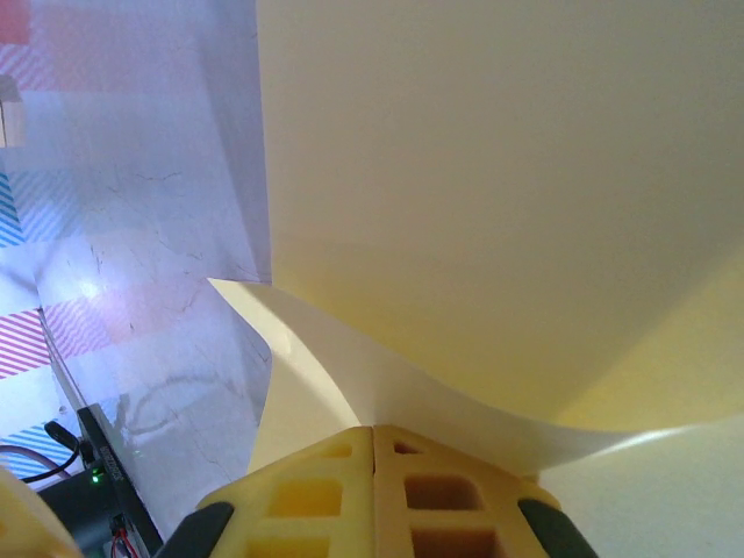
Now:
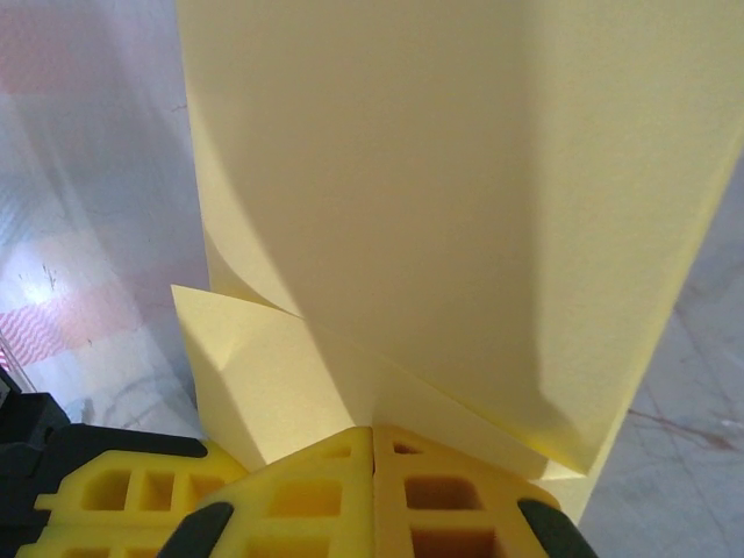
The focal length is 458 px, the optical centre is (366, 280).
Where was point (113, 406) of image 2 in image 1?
[153, 404]
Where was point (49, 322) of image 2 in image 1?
[95, 314]
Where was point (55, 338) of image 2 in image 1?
[99, 331]
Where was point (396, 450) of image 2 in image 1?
on the gripper
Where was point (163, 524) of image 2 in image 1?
hidden
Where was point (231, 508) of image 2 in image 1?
on the gripper
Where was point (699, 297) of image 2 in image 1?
out of view
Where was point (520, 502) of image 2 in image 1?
on the gripper
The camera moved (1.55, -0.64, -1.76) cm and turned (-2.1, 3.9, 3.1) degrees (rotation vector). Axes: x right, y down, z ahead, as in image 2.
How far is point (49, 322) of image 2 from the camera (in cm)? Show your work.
Match in image 1: (95, 314)
Lens distortion: small
With the camera's turn undone = (95, 314) rotated by (2.1, -3.9, -3.1) degrees = (54, 314)
Disparity in y = 314 - 322 = -8 px, too small to triangulate
Estimated depth ≈ 30.3 cm
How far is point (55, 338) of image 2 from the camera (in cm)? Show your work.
Match in image 1: (99, 331)
Lens distortion: small
With the camera's turn undone = (99, 331) rotated by (2.1, -3.9, -3.1) degrees = (60, 332)
Disparity in y = 332 - 338 = -6 px, too small to triangulate
Estimated depth ≈ 30.8 cm
